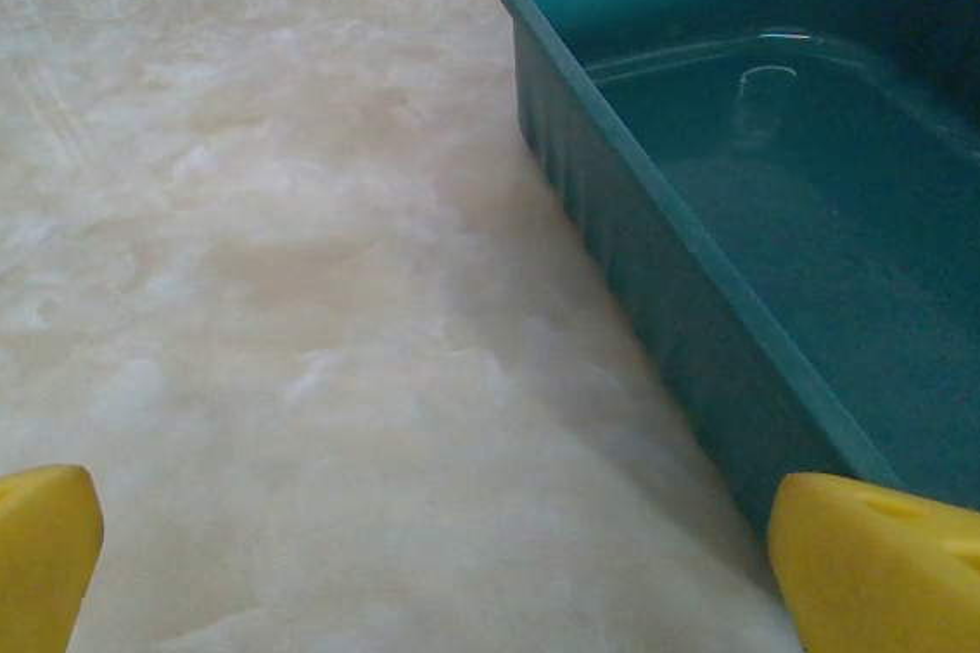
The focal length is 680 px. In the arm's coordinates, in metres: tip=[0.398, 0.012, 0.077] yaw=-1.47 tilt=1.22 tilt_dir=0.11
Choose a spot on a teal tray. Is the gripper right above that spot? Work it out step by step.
Teal tray: at (756, 49)
Going straight down, the gripper lands at: (438, 636)
Gap right in the picture ≈ 0.124 m
Gap up in the picture ≈ 0.201 m
Picture right, in the arm's axes = (cos(yaw), sin(yaw)) = (cos(-1.47), sin(-1.47)) = (0.101, -0.995)
Picture up, in the arm's axes = (-sin(yaw), cos(yaw)) = (0.995, 0.101)
Move = gap right × picture right + gap up × picture up = 0.124 × (0.101, -0.995) + 0.201 × (0.995, 0.101) = (0.213, -0.103) m
Target = tip + move = (0.398, 0.012) + (0.213, -0.103) = (0.611, -0.091) m
Distance to move = √(0.213² + (-0.103)²) = 0.237 m
Lined up (within 0.02 m)? 0.237 ≥ 0.02, so no
